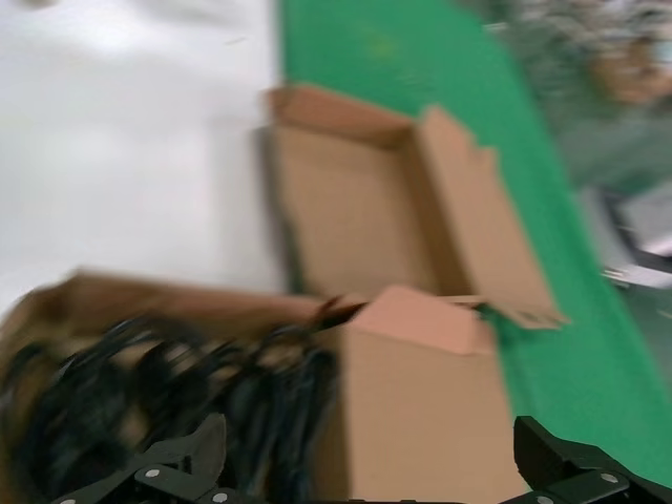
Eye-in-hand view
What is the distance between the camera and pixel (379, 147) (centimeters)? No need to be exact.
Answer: 54 cm.
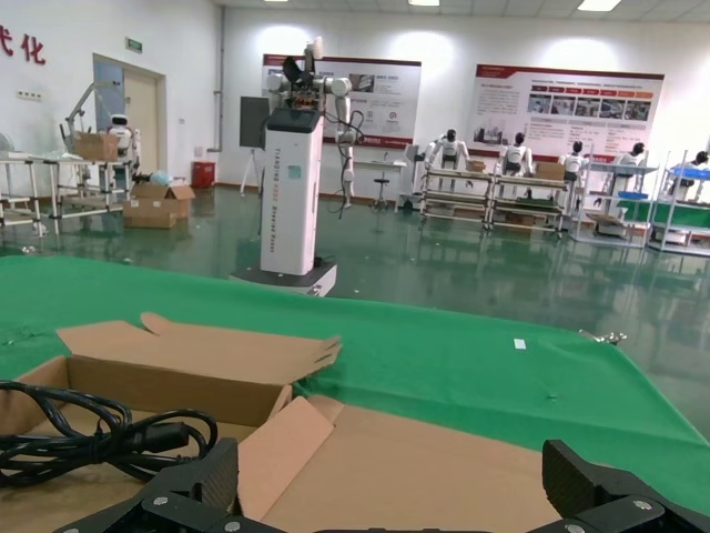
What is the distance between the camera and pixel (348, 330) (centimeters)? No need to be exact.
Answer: 71 cm.
